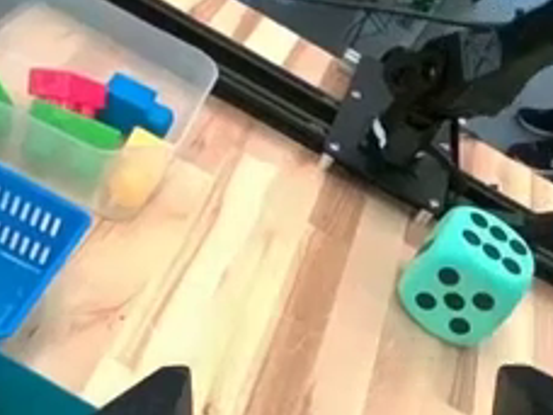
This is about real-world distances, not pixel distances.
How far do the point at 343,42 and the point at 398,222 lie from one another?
174.7cm

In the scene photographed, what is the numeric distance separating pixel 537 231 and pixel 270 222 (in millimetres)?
265

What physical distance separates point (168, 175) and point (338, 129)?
0.615ft

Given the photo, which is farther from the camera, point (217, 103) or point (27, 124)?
point (217, 103)

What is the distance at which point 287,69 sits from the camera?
0.82 meters

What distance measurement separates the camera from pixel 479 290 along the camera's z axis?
1.949ft

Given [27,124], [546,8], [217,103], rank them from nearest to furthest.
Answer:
1. [27,124]
2. [546,8]
3. [217,103]

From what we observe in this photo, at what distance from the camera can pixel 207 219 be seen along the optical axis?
616 mm

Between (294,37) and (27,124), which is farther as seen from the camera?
(294,37)

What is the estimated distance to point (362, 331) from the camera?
1.972ft

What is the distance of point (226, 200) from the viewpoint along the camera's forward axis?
643 millimetres

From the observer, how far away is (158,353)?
50.8cm

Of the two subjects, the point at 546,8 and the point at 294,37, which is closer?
the point at 546,8

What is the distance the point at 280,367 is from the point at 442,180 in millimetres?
295

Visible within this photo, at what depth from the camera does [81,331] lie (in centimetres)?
49.4

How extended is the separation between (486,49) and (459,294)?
20.5 cm

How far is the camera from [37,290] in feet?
1.43

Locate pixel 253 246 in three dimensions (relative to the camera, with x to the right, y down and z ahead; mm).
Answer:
(-18, 31, 617)

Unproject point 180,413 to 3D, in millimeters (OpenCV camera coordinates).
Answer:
(-11, 24, 90)

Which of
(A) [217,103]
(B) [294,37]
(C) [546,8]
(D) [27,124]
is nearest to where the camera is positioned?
(D) [27,124]

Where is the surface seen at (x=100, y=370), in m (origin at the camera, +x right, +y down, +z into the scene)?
(-0.108, 0.100, 0.480)

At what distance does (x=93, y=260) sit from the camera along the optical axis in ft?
1.77

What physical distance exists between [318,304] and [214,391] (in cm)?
13.0
